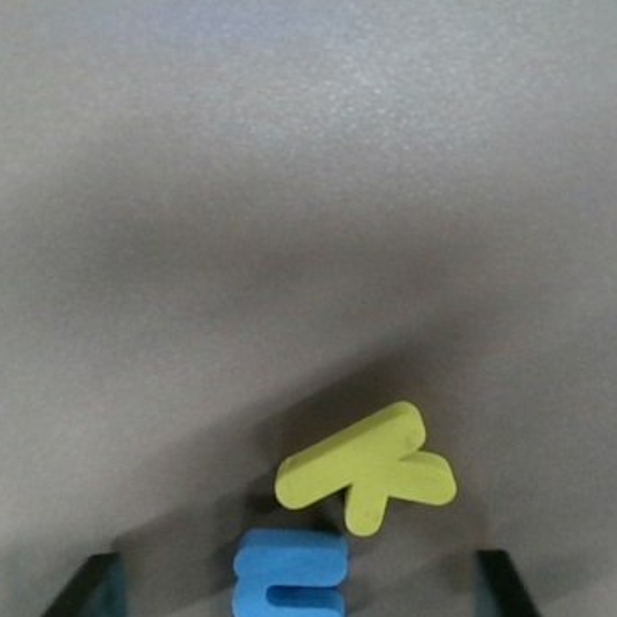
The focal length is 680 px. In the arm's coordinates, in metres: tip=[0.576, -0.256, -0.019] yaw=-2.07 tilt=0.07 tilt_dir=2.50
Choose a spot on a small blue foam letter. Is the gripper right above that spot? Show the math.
Small blue foam letter: pixel (289, 607)
Spot straight below the gripper: (300, 568)
Error right in the image: about -0.001 m
Error up in the image: about 0.002 m
Image right, in the arm's axes = (cos(yaw), sin(yaw)) = (cos(-2.07), sin(-2.07)) = (-0.479, -0.878)
Image up, in the arm's axes = (-sin(yaw), cos(yaw)) = (0.878, -0.479)
Move = error right * image right + error up * image up = -0.001 * (-0.479, -0.878) + 0.002 * (0.878, -0.479) = (0.002, 0.000) m
Goal = tip + move = (0.576, -0.256) + (0.002, 0.000) = (0.578, -0.256) m
Distance to move = sqrt(0.002^2 + 0.000^2) = 0.002 m
Lined up (within 0.02 m)? 0.002 < 0.02, so yes
